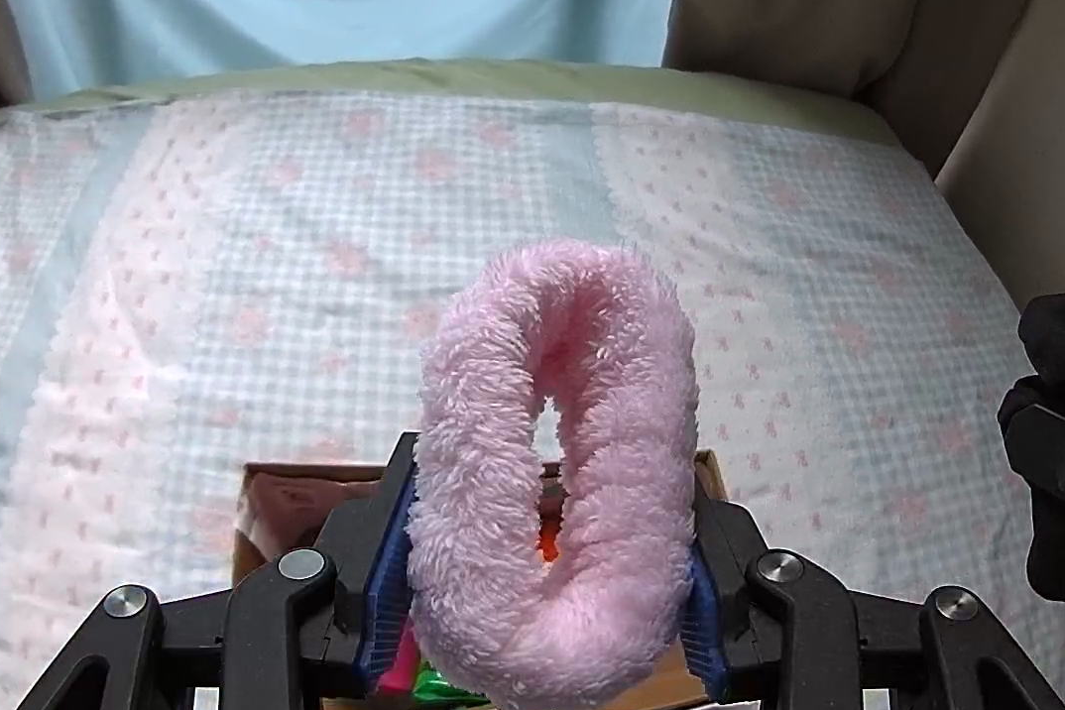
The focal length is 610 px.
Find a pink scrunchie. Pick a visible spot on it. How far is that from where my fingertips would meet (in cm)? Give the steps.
Where the fingertips would meet: at (542, 455), depth: about 13.1 cm
Pink scrunchie: at (572, 322), depth: about 9.7 cm
Forward = object depth - fingertip depth = 9.7 - 13.1 = -3.4 cm
Right of the fingertips: about 0.5 cm
Down from the fingertips: about -3.1 cm
Total distance = sqrt(forward^2 + right^2 + down^2) = sqrt((-3.4)^2 + 0.5^2 + (-3.1)^2) = 4.6 cm
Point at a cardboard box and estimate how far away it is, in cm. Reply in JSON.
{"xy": [281, 515], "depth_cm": 38.1}
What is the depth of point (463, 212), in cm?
64.2
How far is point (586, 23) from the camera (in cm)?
103.3
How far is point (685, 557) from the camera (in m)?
0.082
